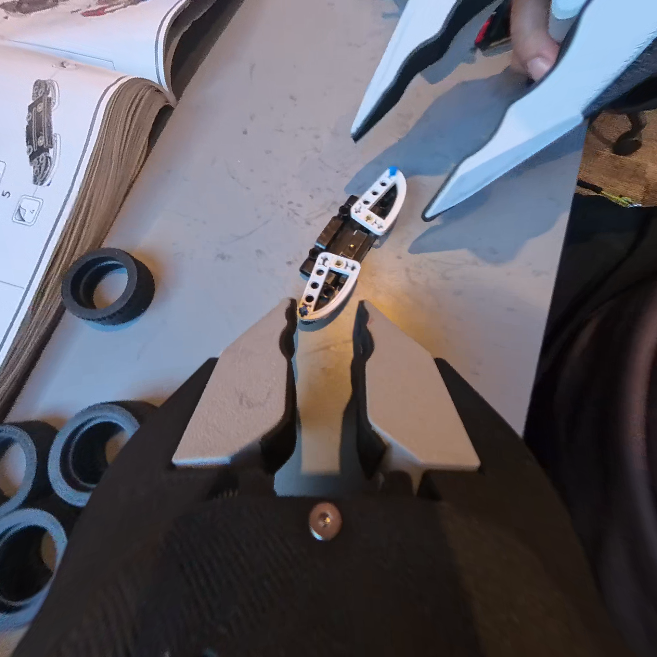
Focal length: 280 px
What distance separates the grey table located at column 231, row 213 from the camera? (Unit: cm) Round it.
Roughly 17 cm.
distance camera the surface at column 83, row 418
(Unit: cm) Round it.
Roughly 12 cm.
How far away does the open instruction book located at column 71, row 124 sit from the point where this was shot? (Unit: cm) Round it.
Roughly 15 cm.
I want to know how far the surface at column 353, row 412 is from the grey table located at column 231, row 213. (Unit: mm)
Roughly 140 mm.
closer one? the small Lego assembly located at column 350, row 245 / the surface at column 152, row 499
The surface at column 152, row 499.
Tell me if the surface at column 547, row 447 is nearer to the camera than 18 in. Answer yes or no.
Yes.
